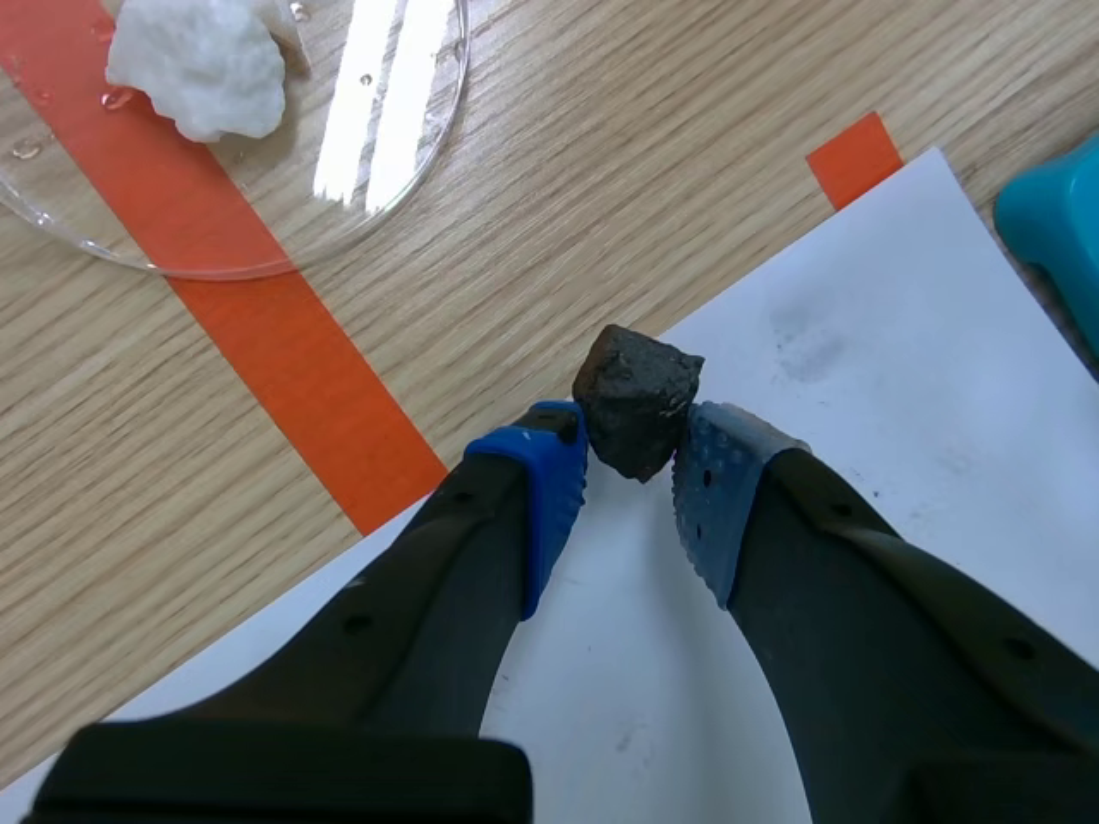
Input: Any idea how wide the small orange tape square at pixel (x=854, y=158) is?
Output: roughly 1.3 cm
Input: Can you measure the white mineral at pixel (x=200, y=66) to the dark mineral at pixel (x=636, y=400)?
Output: Just about 9.3 cm.
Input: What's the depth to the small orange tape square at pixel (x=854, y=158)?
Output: About 14.0 cm from the camera.
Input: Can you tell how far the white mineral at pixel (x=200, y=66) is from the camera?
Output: It's about 10.8 cm away.
